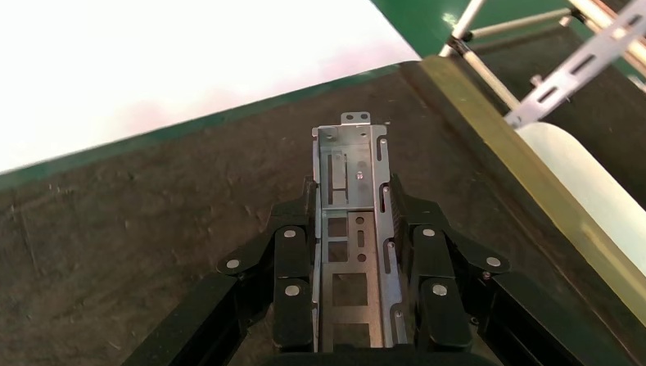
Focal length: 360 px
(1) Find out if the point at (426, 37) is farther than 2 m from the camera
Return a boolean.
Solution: False
